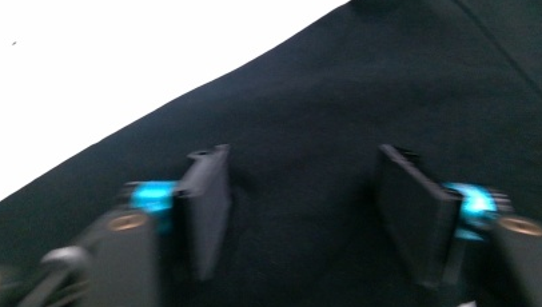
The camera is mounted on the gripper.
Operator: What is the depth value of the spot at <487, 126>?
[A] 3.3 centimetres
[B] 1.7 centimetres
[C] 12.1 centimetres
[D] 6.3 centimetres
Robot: [C]
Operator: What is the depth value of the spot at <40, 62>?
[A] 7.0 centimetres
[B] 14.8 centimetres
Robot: [B]
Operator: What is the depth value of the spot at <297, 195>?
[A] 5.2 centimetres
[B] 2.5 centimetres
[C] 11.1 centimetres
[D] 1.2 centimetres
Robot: [C]
